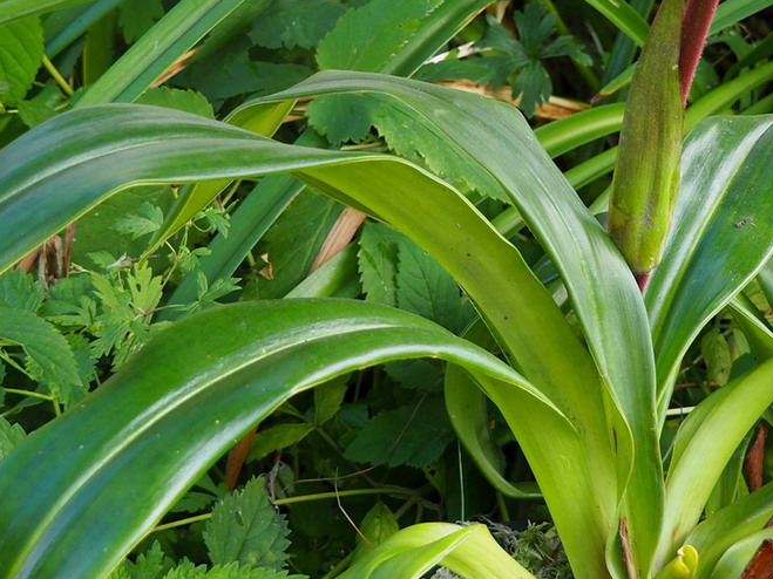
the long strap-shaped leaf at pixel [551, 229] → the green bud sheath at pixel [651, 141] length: 0.029 m
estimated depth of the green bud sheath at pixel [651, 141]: 0.346 m
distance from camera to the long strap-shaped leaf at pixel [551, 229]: 0.347 m
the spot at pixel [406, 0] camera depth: 0.436 m
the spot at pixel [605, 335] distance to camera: 0.344 m
